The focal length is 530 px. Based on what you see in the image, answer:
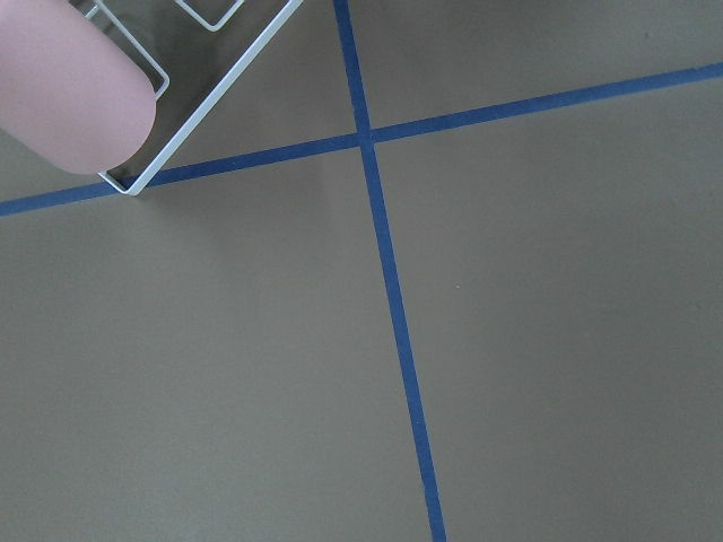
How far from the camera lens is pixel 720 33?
0.362 m

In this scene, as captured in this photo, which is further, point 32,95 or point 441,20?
point 441,20

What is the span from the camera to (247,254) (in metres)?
0.378

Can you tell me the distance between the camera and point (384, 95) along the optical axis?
0.371 m

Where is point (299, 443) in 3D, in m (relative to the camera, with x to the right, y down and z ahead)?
(-0.045, 0.123, 0.381)

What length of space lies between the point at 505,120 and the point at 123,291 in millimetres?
300

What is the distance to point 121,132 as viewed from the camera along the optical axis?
29.8 centimetres

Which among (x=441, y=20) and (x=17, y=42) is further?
(x=441, y=20)

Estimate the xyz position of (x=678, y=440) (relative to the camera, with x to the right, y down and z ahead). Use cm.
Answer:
(22.5, 11.9, 37.2)

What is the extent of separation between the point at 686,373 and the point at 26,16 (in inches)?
17.43

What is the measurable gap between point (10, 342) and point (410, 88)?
0.345m

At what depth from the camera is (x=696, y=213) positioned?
0.367 metres

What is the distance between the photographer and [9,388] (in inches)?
15.22

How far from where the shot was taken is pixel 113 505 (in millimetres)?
387

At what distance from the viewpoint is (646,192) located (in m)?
0.367

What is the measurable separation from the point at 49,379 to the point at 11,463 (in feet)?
0.230

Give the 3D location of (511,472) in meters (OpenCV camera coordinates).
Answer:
(0.107, 0.142, 0.377)

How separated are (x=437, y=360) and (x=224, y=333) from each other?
15.5cm

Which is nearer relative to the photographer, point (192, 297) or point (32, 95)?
point (32, 95)

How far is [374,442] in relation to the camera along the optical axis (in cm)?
37.9

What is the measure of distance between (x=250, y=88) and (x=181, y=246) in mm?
123
